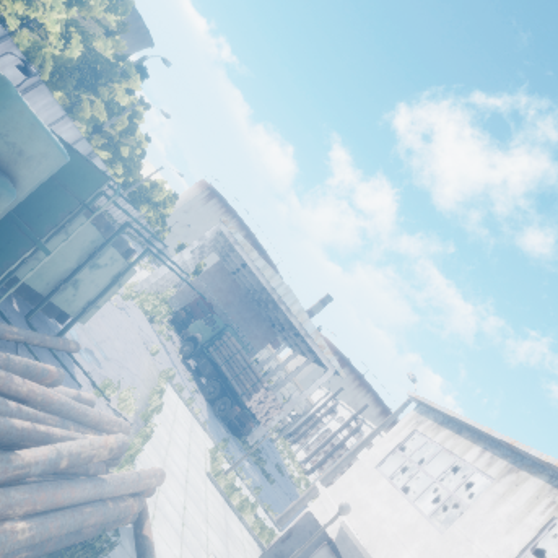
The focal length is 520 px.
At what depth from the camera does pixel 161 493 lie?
13881 mm

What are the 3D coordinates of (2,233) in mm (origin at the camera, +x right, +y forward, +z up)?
(-4878, 9080, 854)

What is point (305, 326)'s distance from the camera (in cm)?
3798

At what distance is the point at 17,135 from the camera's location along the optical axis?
762cm

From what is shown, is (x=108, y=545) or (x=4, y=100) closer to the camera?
(x=4, y=100)

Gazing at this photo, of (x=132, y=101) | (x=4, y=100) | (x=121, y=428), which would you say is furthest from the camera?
(x=132, y=101)

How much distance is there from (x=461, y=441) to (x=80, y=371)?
1218 cm

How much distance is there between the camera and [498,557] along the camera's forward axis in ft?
43.5

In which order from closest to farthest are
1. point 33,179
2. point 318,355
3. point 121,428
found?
1. point 33,179
2. point 121,428
3. point 318,355

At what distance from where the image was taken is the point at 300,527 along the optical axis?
1858cm

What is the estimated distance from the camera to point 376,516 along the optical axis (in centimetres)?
1800

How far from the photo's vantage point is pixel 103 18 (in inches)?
612

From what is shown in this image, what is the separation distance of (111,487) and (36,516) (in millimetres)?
2021

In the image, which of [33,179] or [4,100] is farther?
[33,179]

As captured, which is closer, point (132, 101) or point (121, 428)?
point (121, 428)

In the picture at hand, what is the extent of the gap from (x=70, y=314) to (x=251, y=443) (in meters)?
25.9

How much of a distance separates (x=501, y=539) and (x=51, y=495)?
11.1 m

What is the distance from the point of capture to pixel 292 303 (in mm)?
37870

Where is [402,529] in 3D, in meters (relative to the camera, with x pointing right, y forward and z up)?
(3.58, 16.55, -7.10)

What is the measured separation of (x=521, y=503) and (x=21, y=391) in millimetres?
12299

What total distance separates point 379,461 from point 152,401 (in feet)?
28.7

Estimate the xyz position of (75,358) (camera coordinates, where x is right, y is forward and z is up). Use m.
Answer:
(-5.53, 14.55, -2.04)

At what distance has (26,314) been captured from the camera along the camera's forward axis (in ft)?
42.1
